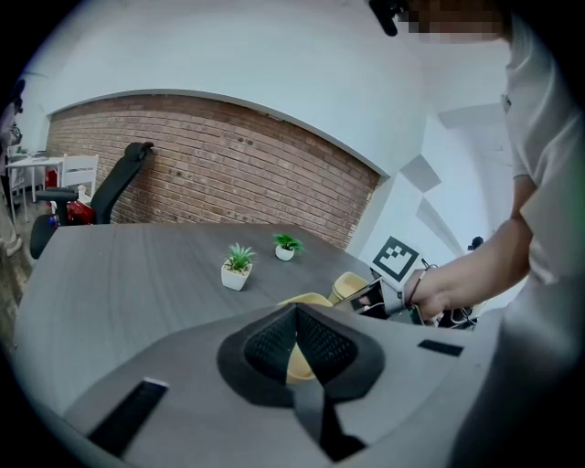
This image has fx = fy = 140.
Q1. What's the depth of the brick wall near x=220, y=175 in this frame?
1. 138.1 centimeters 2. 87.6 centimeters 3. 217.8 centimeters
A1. 2

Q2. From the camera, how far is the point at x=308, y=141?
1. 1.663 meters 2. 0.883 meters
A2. 2

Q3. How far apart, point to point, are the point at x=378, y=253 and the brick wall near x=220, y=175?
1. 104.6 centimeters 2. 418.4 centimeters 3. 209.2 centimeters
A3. 1

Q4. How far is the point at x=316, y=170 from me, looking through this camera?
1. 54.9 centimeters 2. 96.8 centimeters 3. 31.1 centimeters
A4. 2

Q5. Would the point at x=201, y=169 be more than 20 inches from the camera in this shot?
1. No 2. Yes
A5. 2

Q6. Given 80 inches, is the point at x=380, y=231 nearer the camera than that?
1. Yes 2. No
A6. 1

